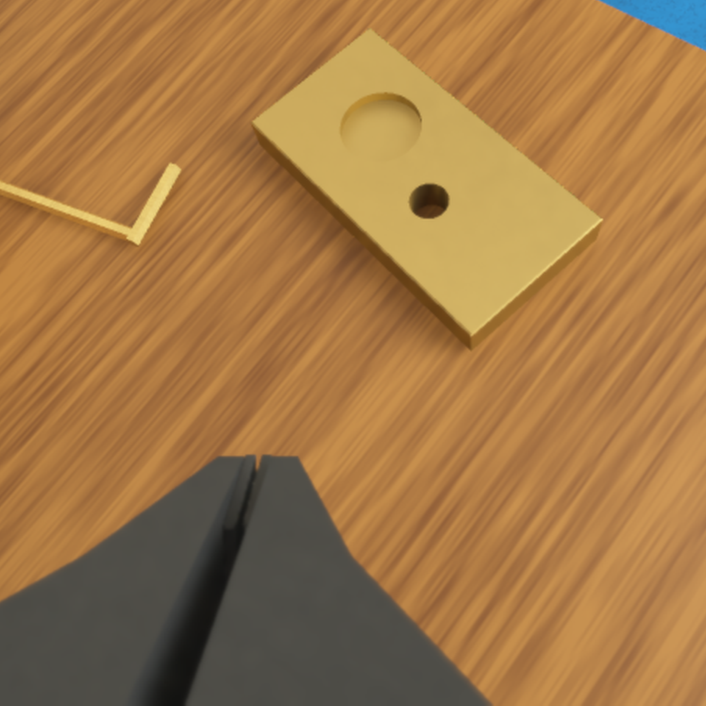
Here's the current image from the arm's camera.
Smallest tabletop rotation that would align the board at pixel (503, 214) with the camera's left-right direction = 49°
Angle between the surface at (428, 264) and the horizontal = 0°
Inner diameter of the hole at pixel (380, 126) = 2.4 centimetres
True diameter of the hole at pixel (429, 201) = 1.1 centimetres
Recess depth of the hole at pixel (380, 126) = 0.3 centimetres
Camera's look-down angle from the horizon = 69°
